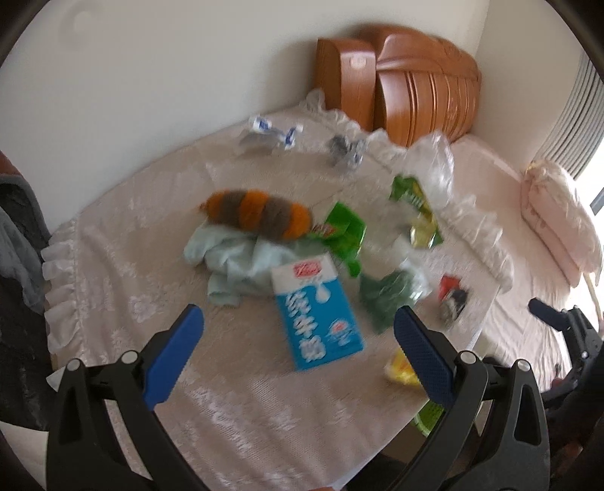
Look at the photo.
- How far do you reckon point 232,294 is from point 321,79 (m)? Roughly is fine.
- 0.51 metres
- Please tell me the depth of point 341,105 as seen from the camera. Measure in m. Roughly is fine.
- 0.46 metres
- Where in the image do you see a pale blue cloth, and how far from the camera (in m)? (Use None if it's out of view.)
- 234,261, 0.25 metres
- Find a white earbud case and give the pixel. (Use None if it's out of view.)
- None
- Point to the wooden headboard, then give the depth in m. (Use None if it's out of view.)
- 408,83, 0.52 metres
- Where in the image can you see a green-yellow packet? (Use None if it's out of view.)
- 423,230
